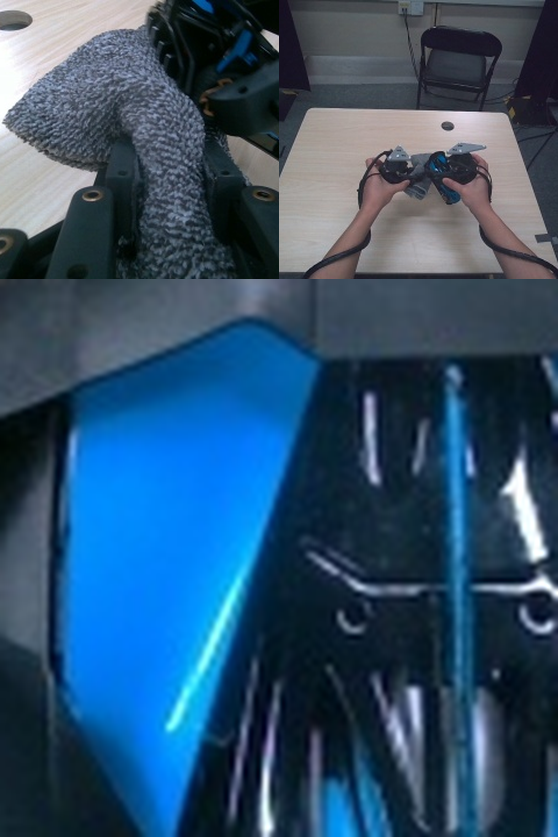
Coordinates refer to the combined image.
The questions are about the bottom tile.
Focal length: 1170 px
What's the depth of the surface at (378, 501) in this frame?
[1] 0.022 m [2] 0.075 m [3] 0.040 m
2

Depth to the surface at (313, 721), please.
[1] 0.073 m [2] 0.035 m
1

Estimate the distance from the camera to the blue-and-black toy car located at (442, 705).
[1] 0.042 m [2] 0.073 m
2

